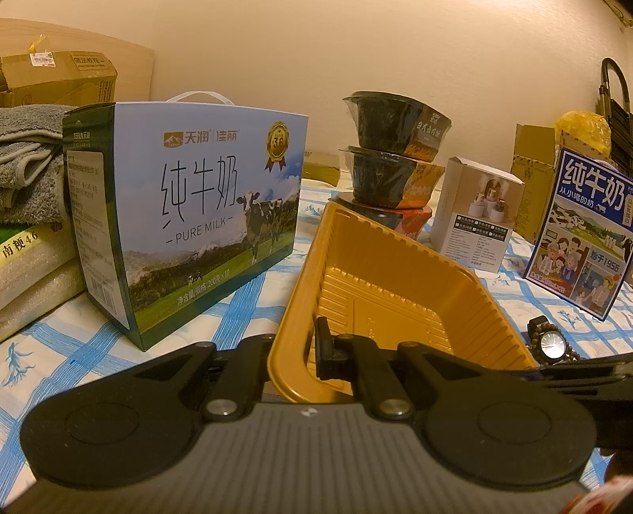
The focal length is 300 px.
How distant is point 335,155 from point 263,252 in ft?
3.188

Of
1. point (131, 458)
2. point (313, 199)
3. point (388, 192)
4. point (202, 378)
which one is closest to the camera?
point (131, 458)

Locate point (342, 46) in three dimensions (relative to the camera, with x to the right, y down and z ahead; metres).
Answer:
(0.146, -0.855, 1.017)

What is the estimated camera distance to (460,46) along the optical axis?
95.2 centimetres

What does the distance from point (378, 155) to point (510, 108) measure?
119.4 cm

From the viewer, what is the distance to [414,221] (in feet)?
1.570

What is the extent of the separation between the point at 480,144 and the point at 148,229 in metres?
1.405

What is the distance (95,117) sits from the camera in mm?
152

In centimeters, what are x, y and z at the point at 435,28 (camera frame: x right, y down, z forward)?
(56.2, -97.4, 93.1)

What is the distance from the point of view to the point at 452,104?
3.546 ft

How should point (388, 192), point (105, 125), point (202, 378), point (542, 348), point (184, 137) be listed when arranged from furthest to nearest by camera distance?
point (388, 192) > point (542, 348) > point (184, 137) > point (105, 125) > point (202, 378)

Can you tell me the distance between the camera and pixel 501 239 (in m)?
0.459

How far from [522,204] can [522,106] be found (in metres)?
0.648

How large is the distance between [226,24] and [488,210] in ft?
4.136

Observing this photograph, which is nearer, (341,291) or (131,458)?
(131,458)

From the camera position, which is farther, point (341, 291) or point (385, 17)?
point (385, 17)

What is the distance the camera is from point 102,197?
0.173m

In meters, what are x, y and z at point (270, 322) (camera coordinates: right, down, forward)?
(-0.037, 0.073, 0.288)

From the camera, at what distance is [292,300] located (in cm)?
13.8

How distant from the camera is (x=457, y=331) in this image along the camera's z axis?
29.1 centimetres

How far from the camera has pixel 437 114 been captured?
1.320ft

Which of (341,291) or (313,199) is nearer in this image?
(341,291)

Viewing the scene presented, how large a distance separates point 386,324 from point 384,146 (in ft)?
0.881
